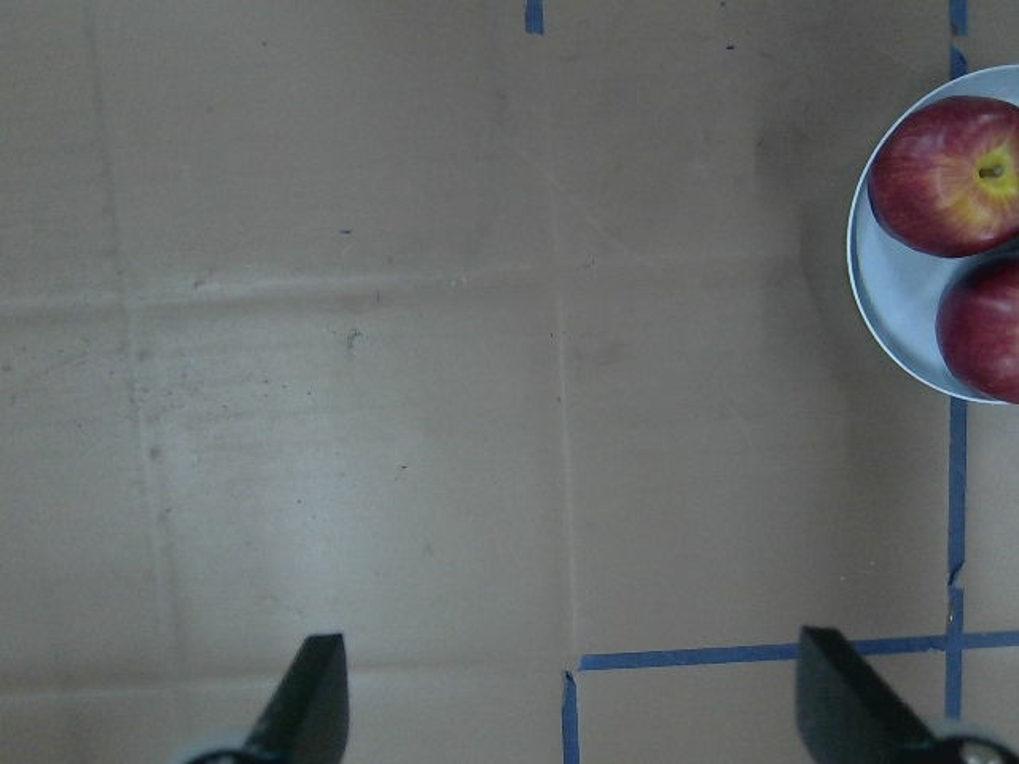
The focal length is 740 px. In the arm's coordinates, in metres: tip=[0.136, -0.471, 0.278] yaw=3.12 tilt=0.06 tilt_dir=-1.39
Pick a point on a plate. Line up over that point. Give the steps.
Plate: at (900, 282)
Spot straight below the gripper: (541, 456)
Offset right in the image: about 0.204 m
Offset up in the image: about 0.096 m
Image right, in the arm's axes = (cos(yaw), sin(yaw)) = (cos(3.12), sin(3.12)) = (-1.000, 0.022)
Image up, in the arm's axes = (-sin(yaw), cos(yaw)) = (-0.022, -1.000)
Move = offset right * image right + offset up * image up = 0.204 * (-1.000, 0.022) + 0.096 * (-0.022, -1.000) = (-0.206, -0.092) m
Goal = tip + move = (0.136, -0.471) + (-0.206, -0.092) = (-0.070, -0.563) m
Length of the move = sqrt((-0.206)^2 + (-0.092)^2) = 0.226 m
Lined up before moving (within 0.02 m)? 0.226 >= 0.02, so no
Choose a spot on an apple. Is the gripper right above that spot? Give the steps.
Apple: at (943, 183)
Spot straight below the gripper: (541, 456)
Offset right in the image: about 0.192 m
Offset up in the image: about 0.138 m
Image right, in the arm's axes = (cos(yaw), sin(yaw)) = (cos(3.12), sin(3.12)) = (-1.000, 0.022)
Image up, in the arm's axes = (-sin(yaw), cos(yaw)) = (-0.022, -1.000)
Move = offset right * image right + offset up * image up = 0.192 * (-1.000, 0.022) + 0.138 * (-0.022, -1.000) = (-0.195, -0.134) m
Goal = tip + move = (0.136, -0.471) + (-0.195, -0.134) = (-0.059, -0.605) m
Length of the move = sqrt((-0.195)^2 + (-0.134)^2) = 0.237 m
Lined up (within 0.02 m)? 0.237 >= 0.02, so no
